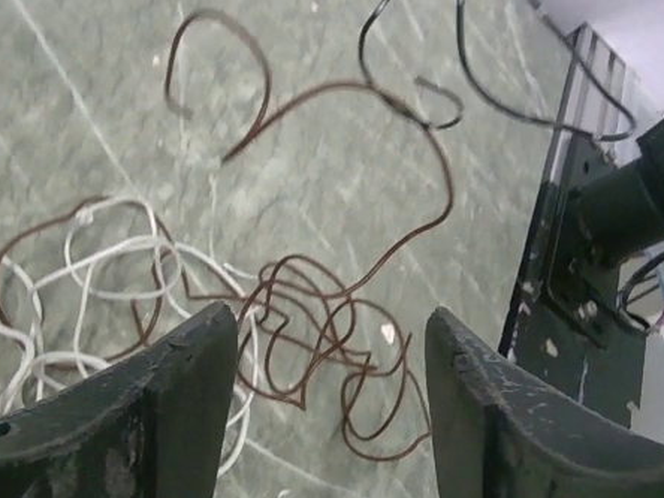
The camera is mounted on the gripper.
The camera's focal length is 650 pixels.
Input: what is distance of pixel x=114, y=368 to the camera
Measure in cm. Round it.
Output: Roughly 10 cm.
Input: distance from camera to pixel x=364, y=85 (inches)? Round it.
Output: About 16 in from the camera.
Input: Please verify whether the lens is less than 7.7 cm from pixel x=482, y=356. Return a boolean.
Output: False
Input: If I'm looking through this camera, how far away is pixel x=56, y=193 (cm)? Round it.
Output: About 27 cm from the camera.
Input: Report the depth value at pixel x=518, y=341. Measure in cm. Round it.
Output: 40 cm from the camera.
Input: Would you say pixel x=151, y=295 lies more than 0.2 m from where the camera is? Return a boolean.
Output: True
